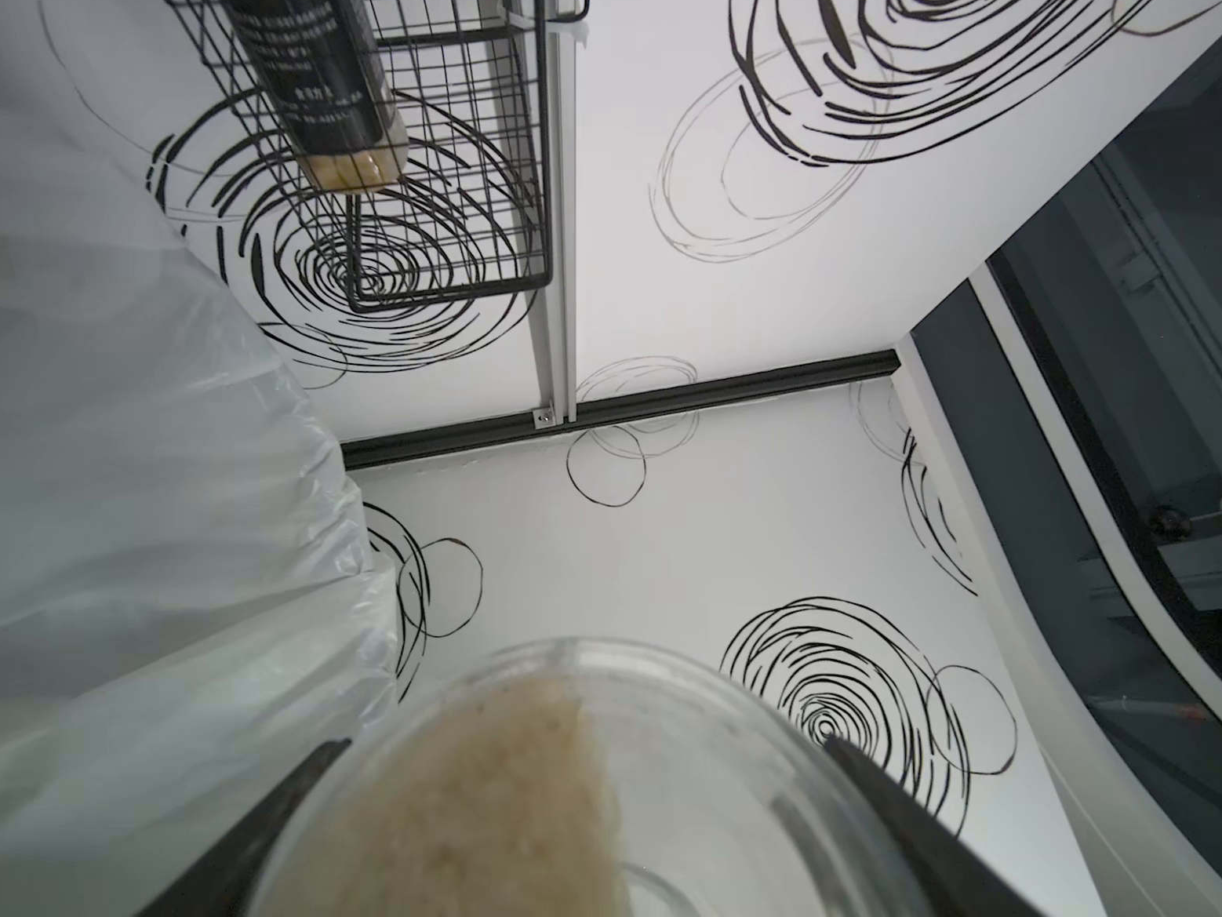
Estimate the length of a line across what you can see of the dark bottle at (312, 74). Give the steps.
Real size ≈ 3.4 cm
Edges: (269, 96), (374, 45)
Apparent size = √((374 − 269)² + (96 − 45)²) = 117 px
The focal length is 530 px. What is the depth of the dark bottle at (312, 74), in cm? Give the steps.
Distance = focal length × real size / apparent size = 530 × 3.4 / 117 = 15.4 cm
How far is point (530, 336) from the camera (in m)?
0.602
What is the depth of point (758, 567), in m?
0.724
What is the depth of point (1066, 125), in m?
0.461
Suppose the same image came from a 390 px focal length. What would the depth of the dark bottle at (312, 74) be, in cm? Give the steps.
Distance = focal length × real size / apparent size = 390 × 3.4 / 117 = 11.3 cm
